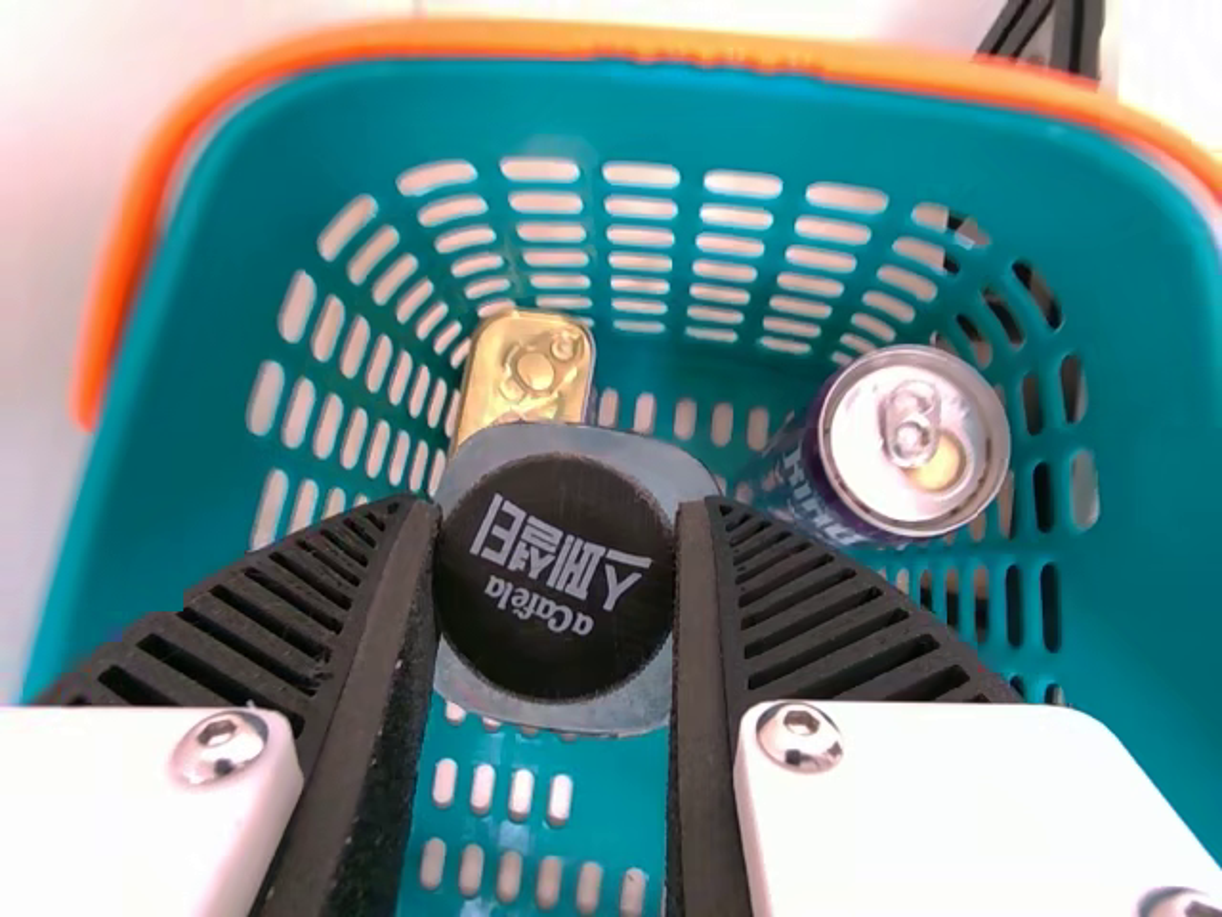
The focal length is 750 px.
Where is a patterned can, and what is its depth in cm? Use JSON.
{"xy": [898, 453], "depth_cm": 21.0}
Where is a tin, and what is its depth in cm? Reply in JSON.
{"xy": [531, 358], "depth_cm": 32.4}
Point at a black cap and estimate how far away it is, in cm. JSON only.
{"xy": [554, 568], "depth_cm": 11.5}
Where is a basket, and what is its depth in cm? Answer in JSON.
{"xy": [757, 211], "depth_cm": 26.0}
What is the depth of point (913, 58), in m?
0.194
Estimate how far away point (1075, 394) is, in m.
0.211
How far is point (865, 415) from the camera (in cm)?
21.3
